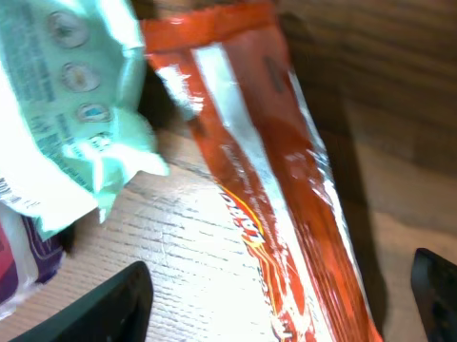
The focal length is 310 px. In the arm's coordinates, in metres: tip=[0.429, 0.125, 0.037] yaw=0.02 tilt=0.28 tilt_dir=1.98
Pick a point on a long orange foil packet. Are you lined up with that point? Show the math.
Long orange foil packet: at (216, 48)
Where the gripper would land: (283, 228)
Gap right in the picture ≈ -0.023 m
Gap up in the picture ≈ 0.074 m
Picture right, in the arm's axes = (cos(yaw), sin(yaw)) = (cos(0.02), sin(0.02)) = (1.000, 0.020)
Picture up, in the arm's axes = (-sin(yaw), cos(yaw)) = (-0.020, 1.000)
Move = gap right × picture right + gap up × picture up = -0.023 × (1.000, 0.020) + 0.074 × (-0.020, 1.000) = (-0.024, 0.074) m
Goal = tip + move = (0.429, 0.125) + (-0.024, 0.074) = (0.405, 0.199) m
Length of the move = √((-0.024)² + 0.074²) = 0.078 m
Lined up (within 0.02 m)? 0.078 ≥ 0.02, so no
